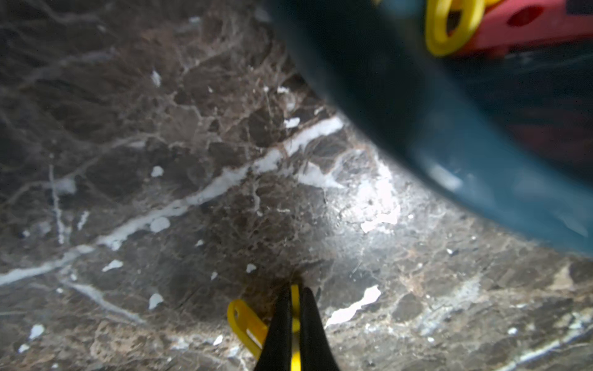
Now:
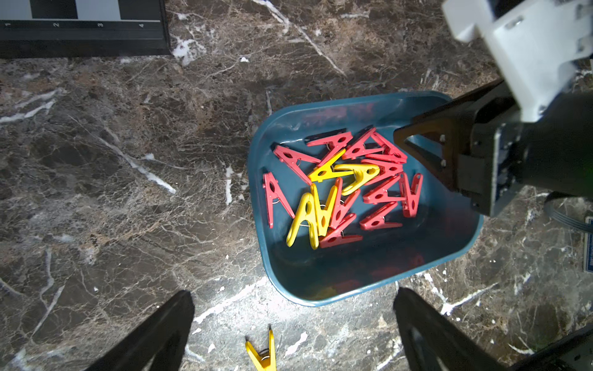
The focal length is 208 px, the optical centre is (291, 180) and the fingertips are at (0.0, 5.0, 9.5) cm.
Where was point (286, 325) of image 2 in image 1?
[331, 270]
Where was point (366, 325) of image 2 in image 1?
[524, 282]
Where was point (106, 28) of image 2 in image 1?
out of view
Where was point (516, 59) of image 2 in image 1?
out of view
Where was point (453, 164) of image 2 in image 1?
out of view
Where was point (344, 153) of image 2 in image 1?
out of view
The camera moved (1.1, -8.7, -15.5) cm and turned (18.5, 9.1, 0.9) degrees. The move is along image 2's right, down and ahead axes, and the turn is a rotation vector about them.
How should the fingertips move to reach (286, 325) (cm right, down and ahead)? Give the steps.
Match in image 1: (331, 270)
Lens distortion: small, but non-square pixels can throw off triangulation
Estimated depth ≈ 23.7 cm
Right of the camera ≈ -0.6 cm
Down from the camera ≈ 15.5 cm
From the fingertips = (right, down, depth) - fingertips = (-0.6, 15.5, 23.7) - (0.0, 5.0, 9.5) = (-0.6, 10.5, 14.2) cm
Would closing now pinch that exact spot? no
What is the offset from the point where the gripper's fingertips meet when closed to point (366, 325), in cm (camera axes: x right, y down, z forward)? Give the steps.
Match in image 1: (524, 282)
Lens distortion: small
Corrected for the turn = (524, 282) rotated by (-18.5, -9.1, -0.9) degrees = (502, 352)
Shift in x = 502 - 366 = 136 px
Pixels from centre = 502 - 291 = 211 px
Depth = (focal length · move right - pixels from centre · move ahead) / shift = (208 · 1.1 - 211 · (-15.5)) / 136 = (228.8 - (-3270.5)) / 136 = 3499.3 / 136 = 25.7 cm
Right of the camera ≈ 9.3 cm
Down from the camera ≈ 16.8 cm
From the fingertips = (right, down, depth) - fingertips = (9.3, 16.8, 25.7) - (0.0, 5.0, 9.5) = (9.3, 11.8, 16.2) cm
Would closing now pinch that exact spot? no
